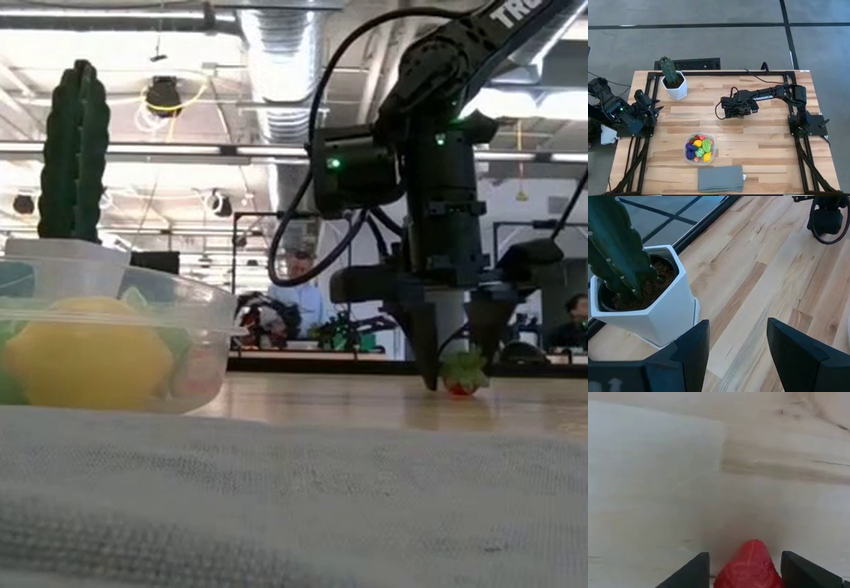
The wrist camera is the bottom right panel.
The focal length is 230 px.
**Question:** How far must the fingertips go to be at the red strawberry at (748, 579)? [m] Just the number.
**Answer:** 0.018

